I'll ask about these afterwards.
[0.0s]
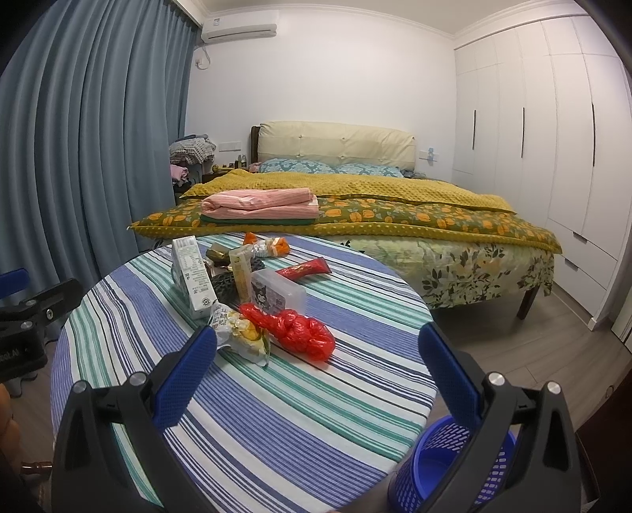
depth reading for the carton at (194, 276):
12.5 in
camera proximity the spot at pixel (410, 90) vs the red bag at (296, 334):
the red bag at (296, 334)
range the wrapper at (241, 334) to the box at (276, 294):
3.0 in
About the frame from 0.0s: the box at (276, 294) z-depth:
12.7 in
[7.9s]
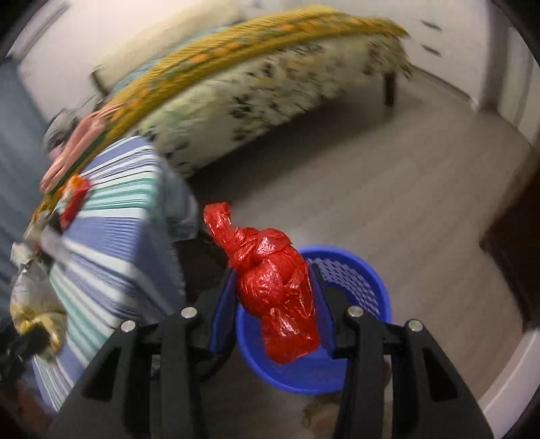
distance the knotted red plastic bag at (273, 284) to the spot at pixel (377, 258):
21.3 in
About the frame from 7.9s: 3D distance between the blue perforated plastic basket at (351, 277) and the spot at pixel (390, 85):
38.9 in
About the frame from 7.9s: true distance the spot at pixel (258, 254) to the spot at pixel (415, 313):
22.4 in
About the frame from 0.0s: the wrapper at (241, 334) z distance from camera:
10.5 in
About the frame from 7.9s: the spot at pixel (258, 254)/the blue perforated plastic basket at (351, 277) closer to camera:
the spot at pixel (258, 254)
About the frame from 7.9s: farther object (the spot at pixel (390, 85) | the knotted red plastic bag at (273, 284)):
the spot at pixel (390, 85)
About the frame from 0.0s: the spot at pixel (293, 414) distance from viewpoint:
8.4 in
